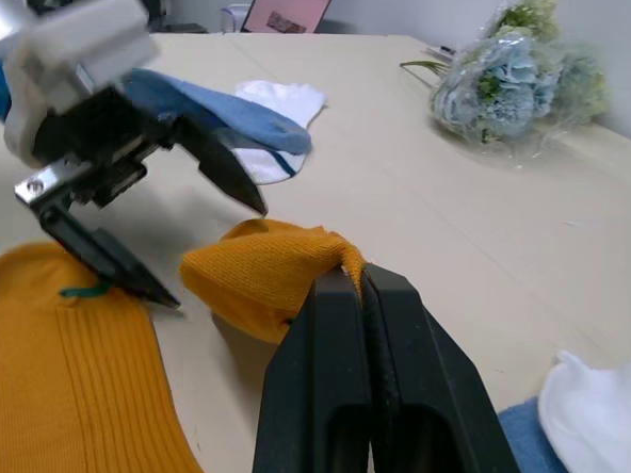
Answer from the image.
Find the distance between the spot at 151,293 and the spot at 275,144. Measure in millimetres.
191 mm

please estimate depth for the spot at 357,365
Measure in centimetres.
6.2 cm

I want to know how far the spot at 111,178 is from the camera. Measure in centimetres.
22.3 cm

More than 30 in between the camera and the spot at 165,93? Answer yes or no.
no

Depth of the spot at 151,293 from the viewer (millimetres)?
206 mm

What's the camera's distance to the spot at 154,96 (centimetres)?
38.5 cm

